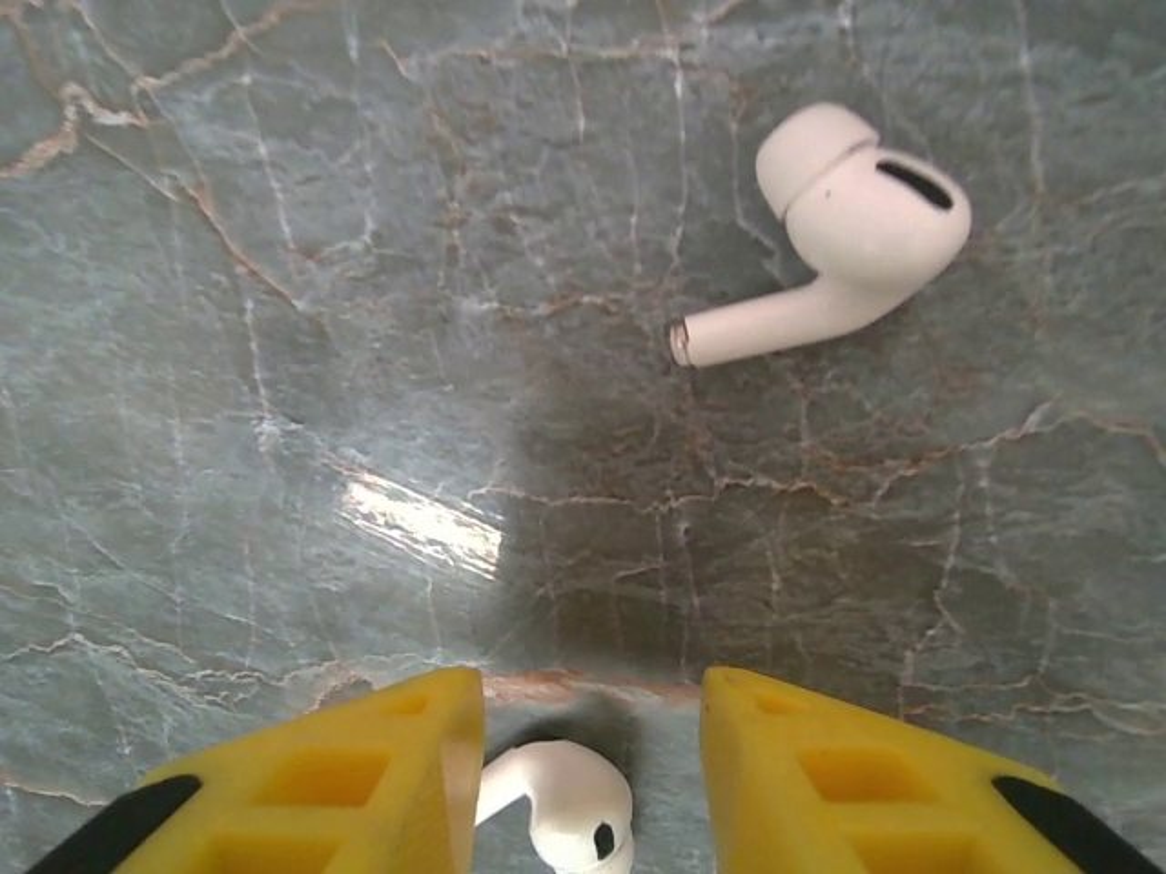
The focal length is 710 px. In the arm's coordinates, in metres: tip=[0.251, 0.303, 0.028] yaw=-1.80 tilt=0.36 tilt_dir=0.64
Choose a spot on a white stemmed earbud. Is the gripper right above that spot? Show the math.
White stemmed earbud: at (556, 814)
Going straight down, the gripper lands at: (611, 660)
Error right in the picture ≈ -0.004 m
Error up in the picture ≈ -0.017 m
Picture right, in the arm's axes = (cos(yaw), sin(yaw)) = (cos(-1.80), sin(-1.80)) = (-0.227, -0.974)
Picture up, in the arm's axes = (-sin(yaw), cos(yaw)) = (0.974, -0.227)
Move = error right × picture right + error up × picture up = -0.004 × (-0.227, -0.974) + (-0.017) × (0.974, -0.227) = (-0.016, 0.008) m
Goal = tip + move = (0.251, 0.303) + (-0.016, 0.008) = (0.235, 0.311) m
Length of the move = √((-0.016)² + 0.008²) = 0.018 m
Lined up (within 0.02 m)? 0.018 < 0.02, so yes
